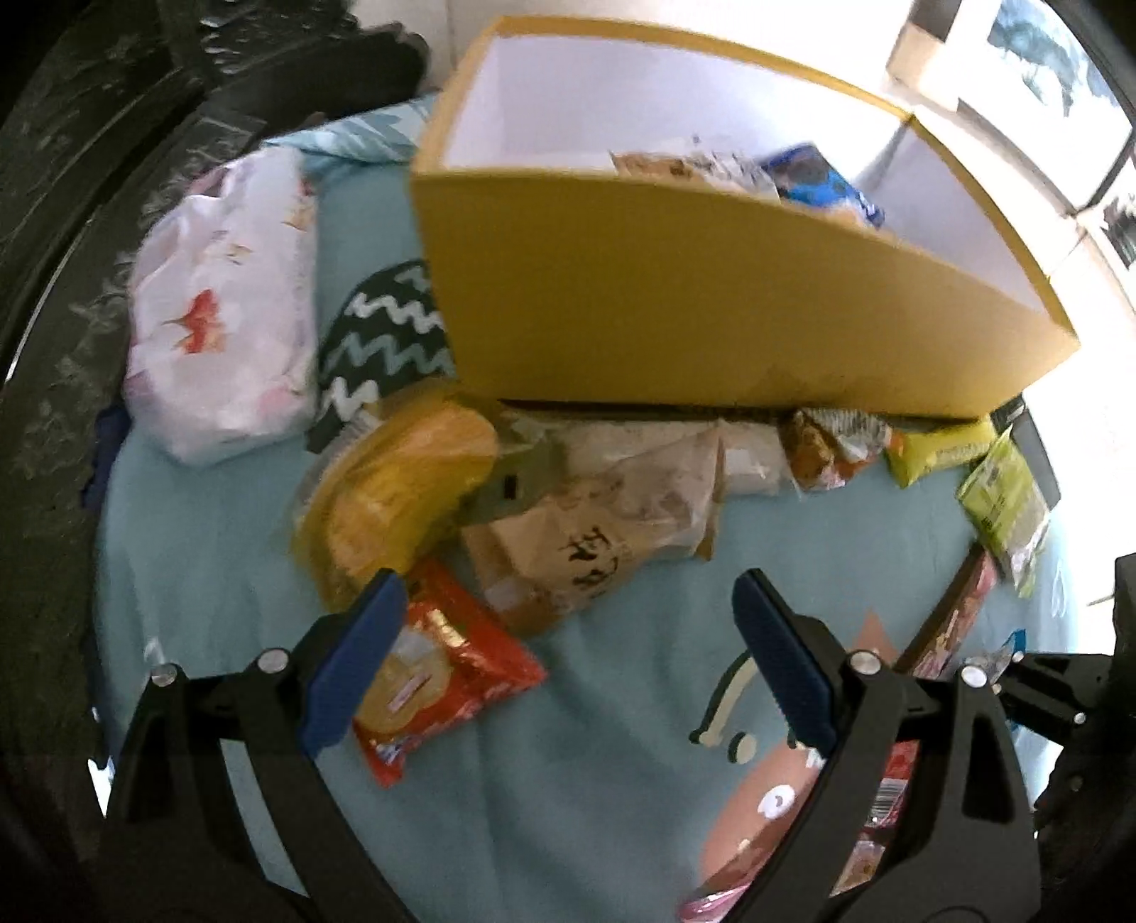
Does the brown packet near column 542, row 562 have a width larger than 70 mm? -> no
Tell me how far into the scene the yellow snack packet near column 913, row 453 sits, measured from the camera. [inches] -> The yellow snack packet near column 913, row 453 sits about 7.0 in away.
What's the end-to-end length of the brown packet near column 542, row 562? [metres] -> I'd put the brown packet near column 542, row 562 at 0.084 m.
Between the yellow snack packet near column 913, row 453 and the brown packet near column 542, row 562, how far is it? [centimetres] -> 20.2 cm
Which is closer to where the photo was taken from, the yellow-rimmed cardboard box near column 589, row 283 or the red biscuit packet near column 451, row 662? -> The yellow-rimmed cardboard box is the nearer one.
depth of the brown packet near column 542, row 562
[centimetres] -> Maybe 12.1 cm.
